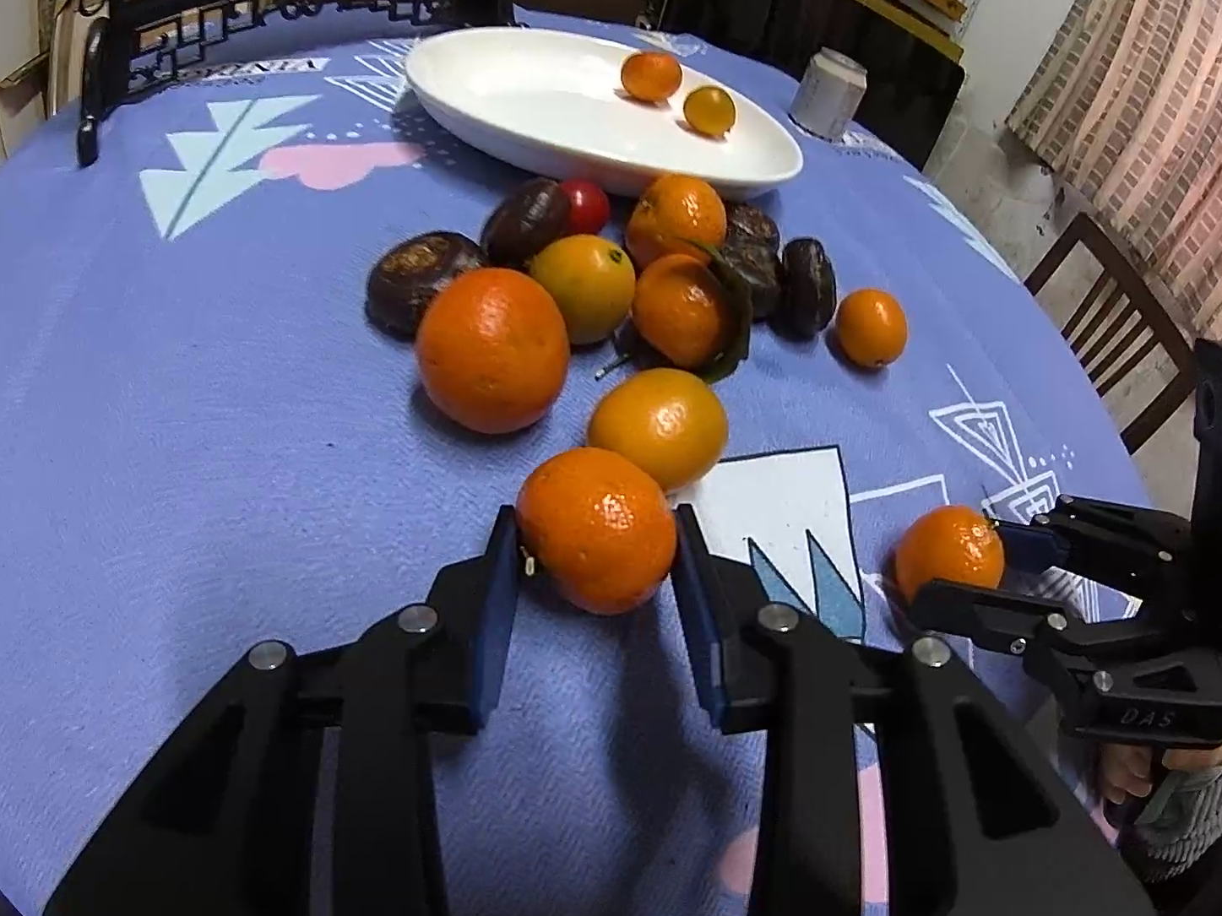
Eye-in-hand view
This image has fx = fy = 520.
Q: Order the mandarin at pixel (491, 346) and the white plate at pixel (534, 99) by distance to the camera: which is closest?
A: Pretty sure it's the mandarin.
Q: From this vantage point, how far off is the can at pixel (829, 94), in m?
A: Estimated at 0.422 m.
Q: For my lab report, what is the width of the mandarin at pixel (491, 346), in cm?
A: Approximately 4.2 cm.
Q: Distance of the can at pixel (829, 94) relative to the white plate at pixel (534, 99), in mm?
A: About 312 mm.
